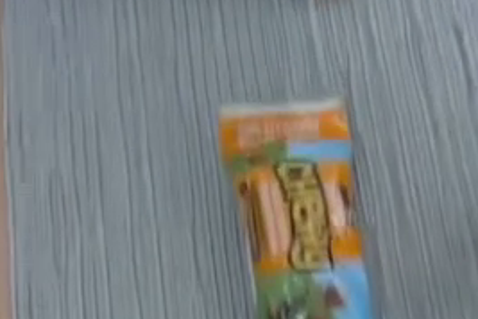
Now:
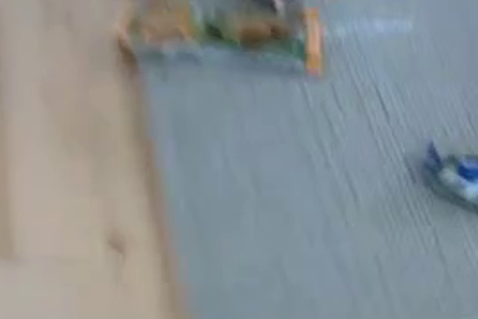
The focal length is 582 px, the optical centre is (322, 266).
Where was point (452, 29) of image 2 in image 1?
out of view
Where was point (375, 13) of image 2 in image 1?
out of view
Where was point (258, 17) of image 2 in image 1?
out of view
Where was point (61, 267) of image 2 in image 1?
out of view
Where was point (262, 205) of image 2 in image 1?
[191, 281]
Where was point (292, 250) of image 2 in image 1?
out of view
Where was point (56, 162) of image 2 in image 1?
out of view
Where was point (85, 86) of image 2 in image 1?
out of view
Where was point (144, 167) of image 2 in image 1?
out of view
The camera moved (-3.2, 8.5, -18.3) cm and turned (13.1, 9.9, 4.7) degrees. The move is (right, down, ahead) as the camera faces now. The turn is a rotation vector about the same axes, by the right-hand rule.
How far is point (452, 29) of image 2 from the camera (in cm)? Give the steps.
Same point in image 1: out of view, so can't triangulate
Depth: about 43.8 cm
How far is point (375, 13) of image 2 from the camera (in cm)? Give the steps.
Same point in image 1: out of view, so can't triangulate
Depth: about 43.1 cm
